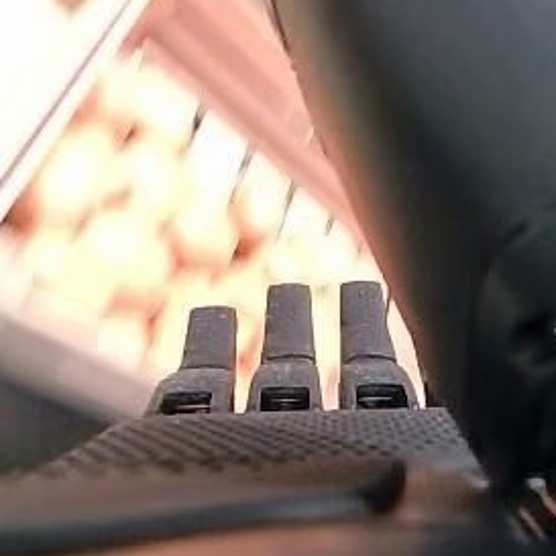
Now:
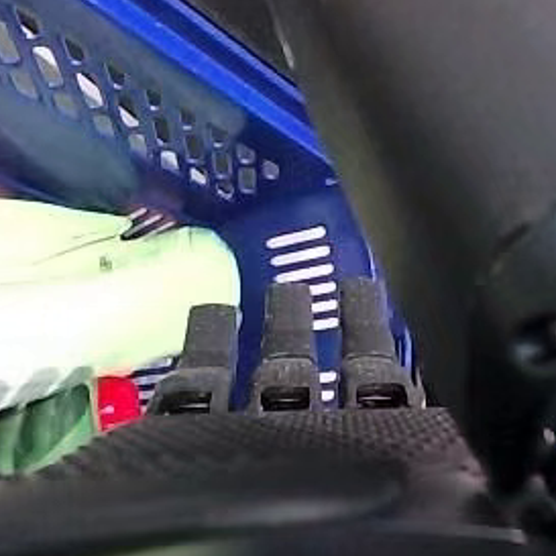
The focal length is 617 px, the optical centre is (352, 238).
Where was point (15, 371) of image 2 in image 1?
out of view
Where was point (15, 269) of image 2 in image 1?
out of view
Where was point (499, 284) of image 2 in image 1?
on the gripper
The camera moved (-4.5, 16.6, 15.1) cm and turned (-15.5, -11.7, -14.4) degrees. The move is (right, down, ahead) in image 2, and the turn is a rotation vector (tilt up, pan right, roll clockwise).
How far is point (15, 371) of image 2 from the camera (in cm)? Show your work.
Match in image 1: out of view, so can't triangulate
Depth by eye ≈ 37.7 cm
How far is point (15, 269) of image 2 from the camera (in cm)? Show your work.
Match in image 1: out of view, so can't triangulate
Depth by eye ≈ 41.4 cm
